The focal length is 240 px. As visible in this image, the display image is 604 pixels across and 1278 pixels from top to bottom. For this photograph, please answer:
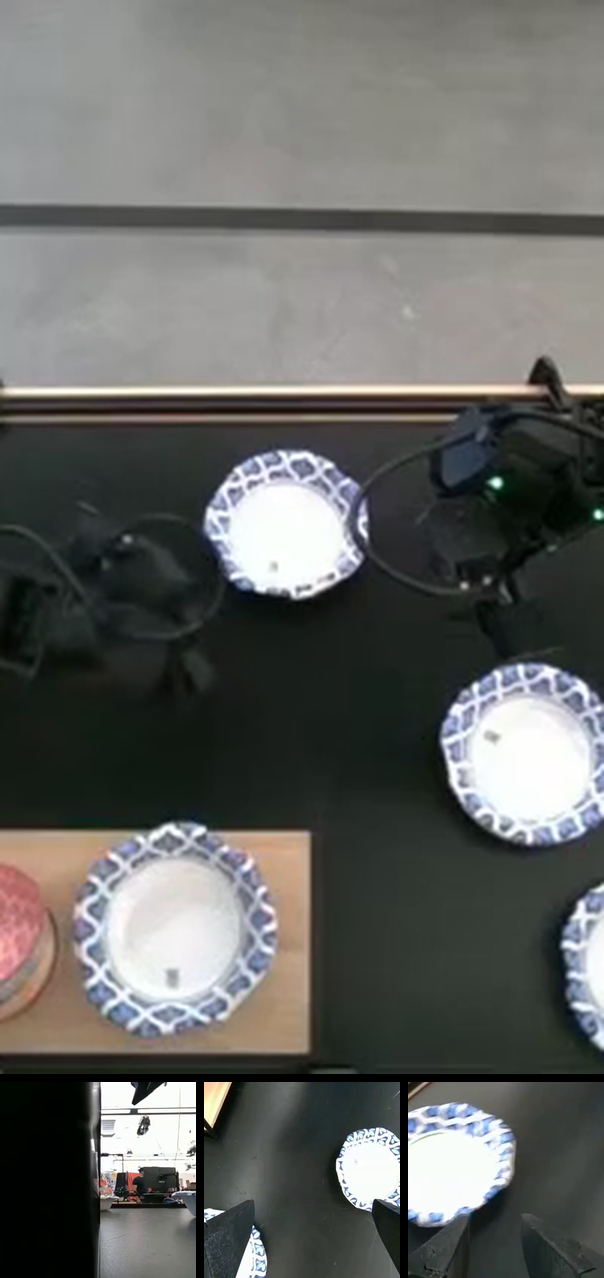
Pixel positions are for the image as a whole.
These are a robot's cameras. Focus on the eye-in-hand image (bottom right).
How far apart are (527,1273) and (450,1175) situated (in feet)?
0.504

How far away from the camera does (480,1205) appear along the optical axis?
25.2 cm

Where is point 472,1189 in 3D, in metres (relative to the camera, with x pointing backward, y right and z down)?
(-0.303, -0.044, 0.013)

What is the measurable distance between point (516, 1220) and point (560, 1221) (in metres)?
0.052

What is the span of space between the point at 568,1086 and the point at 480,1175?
23.5 centimetres

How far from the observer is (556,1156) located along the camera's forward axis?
34.4 cm

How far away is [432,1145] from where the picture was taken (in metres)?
0.338

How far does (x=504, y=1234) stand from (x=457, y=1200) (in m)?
0.070

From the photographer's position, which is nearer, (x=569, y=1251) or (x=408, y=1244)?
(x=569, y=1251)

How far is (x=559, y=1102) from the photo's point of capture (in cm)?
40.3

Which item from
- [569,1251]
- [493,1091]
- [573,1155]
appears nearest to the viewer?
[569,1251]

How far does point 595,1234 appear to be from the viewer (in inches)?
11.34

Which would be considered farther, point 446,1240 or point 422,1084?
point 422,1084

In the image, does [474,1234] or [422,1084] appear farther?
[422,1084]

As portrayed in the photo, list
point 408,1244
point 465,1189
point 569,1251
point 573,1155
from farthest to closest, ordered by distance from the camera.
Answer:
1. point 573,1155
2. point 465,1189
3. point 408,1244
4. point 569,1251

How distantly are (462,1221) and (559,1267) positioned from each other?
40 millimetres

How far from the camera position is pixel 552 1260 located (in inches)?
2.94

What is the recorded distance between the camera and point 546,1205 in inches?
12.01

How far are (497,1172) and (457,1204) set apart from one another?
0.194 ft

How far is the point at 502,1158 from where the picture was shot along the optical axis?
0.288 metres

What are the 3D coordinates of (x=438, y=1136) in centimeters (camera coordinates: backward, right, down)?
(-34.6, -10.1, -6.5)

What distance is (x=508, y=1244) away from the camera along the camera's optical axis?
277 mm

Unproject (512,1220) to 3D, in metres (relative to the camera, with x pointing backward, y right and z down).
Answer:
(-0.292, 0.007, 0.049)
